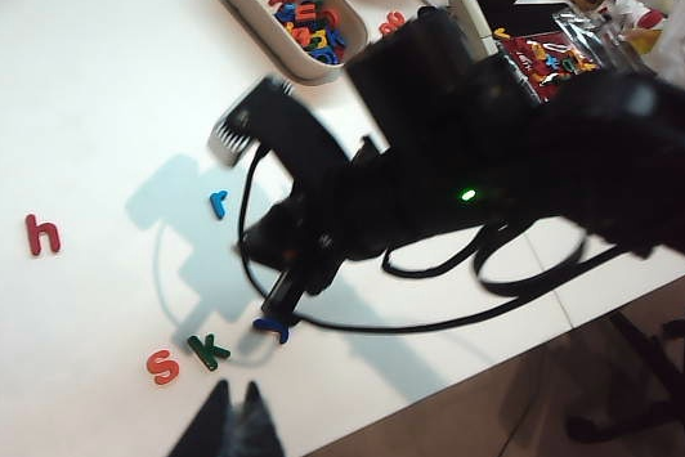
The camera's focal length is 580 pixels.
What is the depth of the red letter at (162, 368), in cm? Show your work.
True span ≈ 2.3 cm
Edges: (153, 355), (171, 380)
Span in pixels = √((171 - 153)² + (380 - 355)²) = 31 px
Distance from the camera = focal length × true span / span in pixels = 580 × 2.3 / 31 = 43.0 cm
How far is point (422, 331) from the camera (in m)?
0.55
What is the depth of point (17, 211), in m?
0.45
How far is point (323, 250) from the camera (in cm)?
34.9
